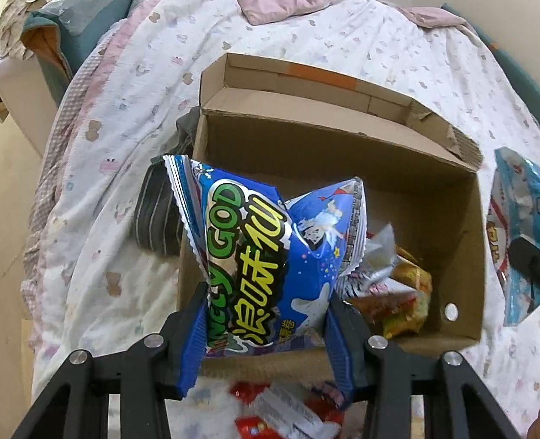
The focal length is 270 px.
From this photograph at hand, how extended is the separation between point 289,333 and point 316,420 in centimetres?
15.5

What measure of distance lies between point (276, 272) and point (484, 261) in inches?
9.52

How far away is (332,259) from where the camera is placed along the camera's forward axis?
10.1 centimetres

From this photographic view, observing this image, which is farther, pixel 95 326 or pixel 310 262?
pixel 95 326

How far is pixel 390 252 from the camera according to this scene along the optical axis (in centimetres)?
20.0

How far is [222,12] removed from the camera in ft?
1.54

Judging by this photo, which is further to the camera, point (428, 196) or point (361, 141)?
point (428, 196)

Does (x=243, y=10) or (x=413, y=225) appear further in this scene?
(x=243, y=10)

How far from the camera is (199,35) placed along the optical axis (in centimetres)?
39.8

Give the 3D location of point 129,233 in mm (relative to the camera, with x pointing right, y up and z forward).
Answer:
(-155, -15, 263)

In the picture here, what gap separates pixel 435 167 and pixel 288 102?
16.7cm

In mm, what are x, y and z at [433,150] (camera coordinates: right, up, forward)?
(165, 70, 225)

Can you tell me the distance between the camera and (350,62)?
477 mm

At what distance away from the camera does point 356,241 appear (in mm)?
124

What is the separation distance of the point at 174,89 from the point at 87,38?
179 mm

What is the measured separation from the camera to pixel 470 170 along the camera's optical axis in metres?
0.22

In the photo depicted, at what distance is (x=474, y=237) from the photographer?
0.717 feet
